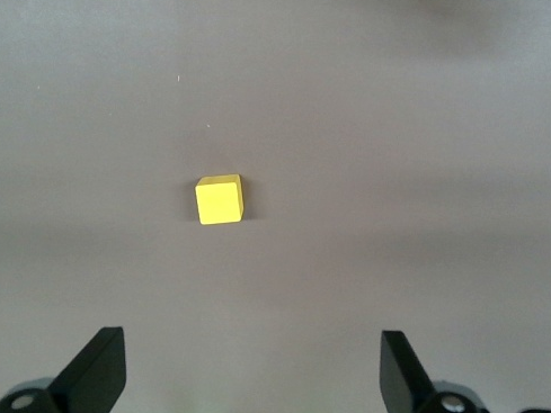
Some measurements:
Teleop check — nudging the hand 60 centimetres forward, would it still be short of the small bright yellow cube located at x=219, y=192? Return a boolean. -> false
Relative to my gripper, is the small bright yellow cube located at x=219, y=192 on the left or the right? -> I'd say left.
